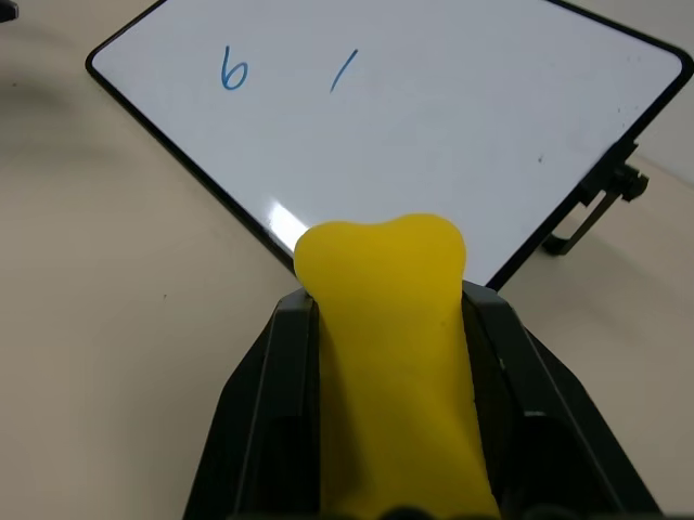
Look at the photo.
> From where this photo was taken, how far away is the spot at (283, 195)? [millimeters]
Maybe 190 millimeters.
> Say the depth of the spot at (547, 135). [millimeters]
Roughly 177 millimeters.
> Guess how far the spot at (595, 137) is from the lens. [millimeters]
Looks like 172 millimeters.
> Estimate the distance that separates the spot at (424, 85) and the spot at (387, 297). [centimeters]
My estimate is 14.5 centimeters.
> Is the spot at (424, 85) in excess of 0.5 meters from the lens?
no
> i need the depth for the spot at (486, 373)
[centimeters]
Close to 7.3 centimeters.
